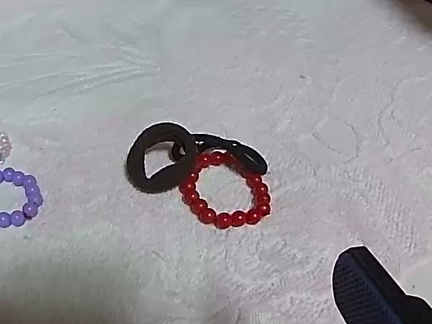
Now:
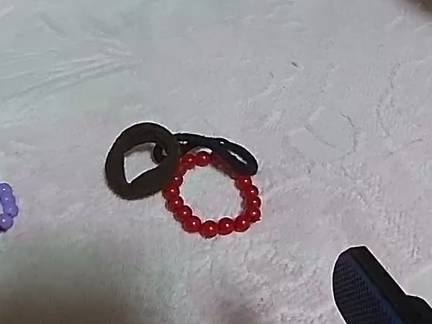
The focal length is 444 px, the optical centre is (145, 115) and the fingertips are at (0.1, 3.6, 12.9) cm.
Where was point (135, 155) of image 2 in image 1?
[155, 153]
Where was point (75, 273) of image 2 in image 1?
[100, 258]
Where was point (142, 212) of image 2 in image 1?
[161, 205]
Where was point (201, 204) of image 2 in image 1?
[215, 198]
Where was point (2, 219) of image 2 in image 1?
[27, 207]
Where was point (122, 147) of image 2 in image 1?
[143, 145]
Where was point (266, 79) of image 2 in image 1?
[276, 90]
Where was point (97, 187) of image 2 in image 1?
[119, 181]
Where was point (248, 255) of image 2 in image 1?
[259, 245]
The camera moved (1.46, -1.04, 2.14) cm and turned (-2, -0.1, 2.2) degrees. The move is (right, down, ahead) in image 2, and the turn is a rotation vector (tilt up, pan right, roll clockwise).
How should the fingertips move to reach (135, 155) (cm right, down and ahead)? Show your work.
In image 1: (155, 153)
Lens distortion: small
Without the rotation = (155, 153) rotated by (2, 0.1, -2.2) degrees = (157, 137)
Parallax in x = 157 - 135 = 22 px
Pixels from centre = 157 - 145 = 12 px
Depth = (focal length · move right - pixels from centre · move ahead) / parallax = (444 · 1.46 - 12 · 2.14) / 22 = (648.24 - 25.68) / 22 = 622.56 / 22 = 28.3 cm
Right of the camera = (x - centre x) · depth / focal length = (135 - 145) · 28.3 / 444 = -0.6 cm
Down from the camera = (y - centre y) · depth / focal length = (155 - 115) · 28.3 / 444 = 2.5 cm
Offset = (right, down, depth) - fingertips = (-0.6, 2.5, 28.3) - (0.1, 3.6, 12.9) = (-0.7, -1.1, 15.4) cm
Would the fingertips close on that exact spot? no
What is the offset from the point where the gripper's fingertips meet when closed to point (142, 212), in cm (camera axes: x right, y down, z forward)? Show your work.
In image 1: (161, 205)
Lens distortion: small
Without the rotation = (161, 205) rotated by (2, 0.1, -2.2) degrees = (165, 188)
Parallax in y = 188 - 212 = -24 px
Pixels from centre = 188 - 115 = 73 px
Depth = (focal length · move down - pixels from centre · move ahead) / parallax = (444 · (-1.04) - 73 · 2.14) / (-24) = (-461.76 - 156.22) / (-24) = -617.98 / (-24) = 25.7 cm
Right of the camera = (x - centre x) · depth / focal length = (142 - 145) · 25.7 / 444 = -0.2 cm
Down from the camera = (y - centre y) · depth / focal length = (212 - 115) · 25.7 / 444 = 5.6 cm
Offset = (right, down, depth) - fingertips = (-0.2, 5.6, 25.7) - (0.1, 3.6, 12.9) = (-0.3, 2.0, 12.8) cm
Would the fingertips close on that exact spot? no
